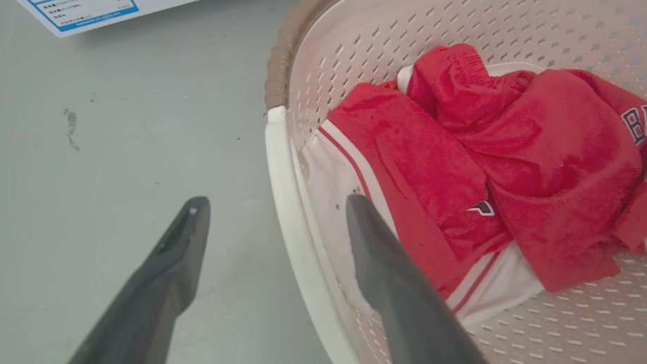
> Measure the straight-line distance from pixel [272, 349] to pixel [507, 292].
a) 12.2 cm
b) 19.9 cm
b
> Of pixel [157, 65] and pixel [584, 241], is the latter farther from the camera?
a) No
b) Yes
a
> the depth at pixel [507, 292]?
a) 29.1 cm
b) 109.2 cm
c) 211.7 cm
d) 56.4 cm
a
